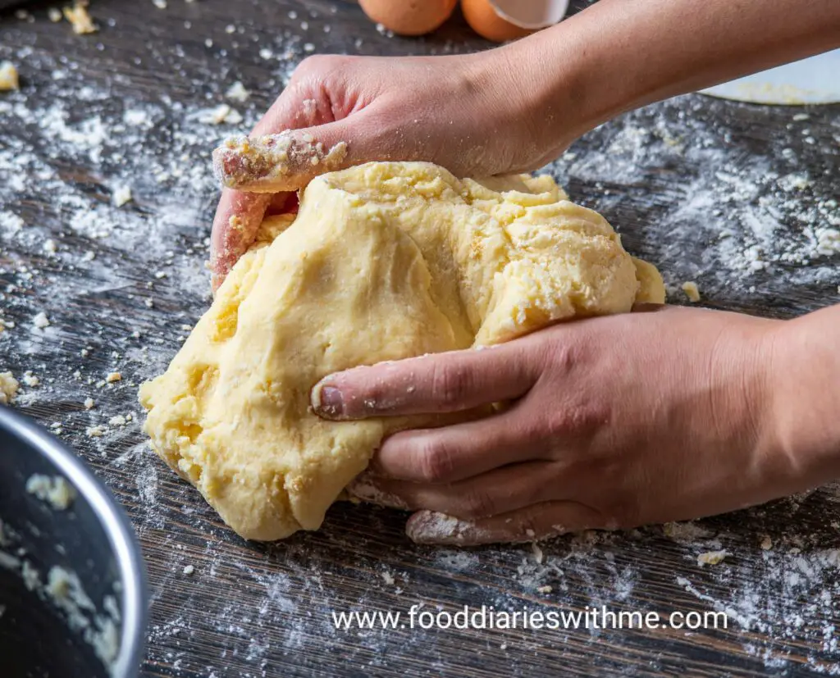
the ball of dough at (367,314) depth:
49 cm
